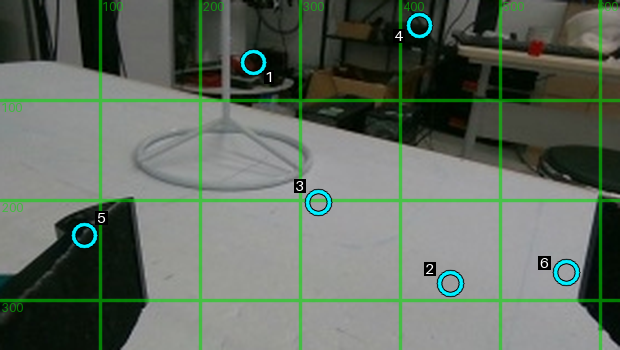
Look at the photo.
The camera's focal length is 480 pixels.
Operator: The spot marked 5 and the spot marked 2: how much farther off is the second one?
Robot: About 6.8 inches.
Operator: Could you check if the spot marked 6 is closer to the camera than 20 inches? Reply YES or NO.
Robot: YES
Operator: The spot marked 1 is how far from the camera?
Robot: 112.7 inches from the camera.
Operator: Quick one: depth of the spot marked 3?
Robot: 12.4 inches or so.
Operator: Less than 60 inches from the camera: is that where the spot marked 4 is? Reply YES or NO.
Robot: NO
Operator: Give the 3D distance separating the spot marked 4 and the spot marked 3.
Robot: Roughly 108.9 inches.
